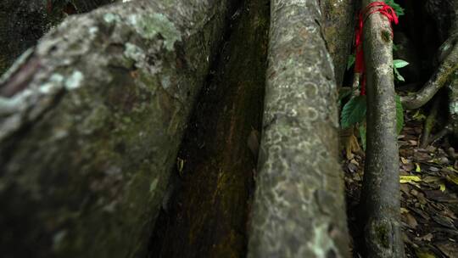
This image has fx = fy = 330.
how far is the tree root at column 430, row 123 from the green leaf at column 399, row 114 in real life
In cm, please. 49.6 cm
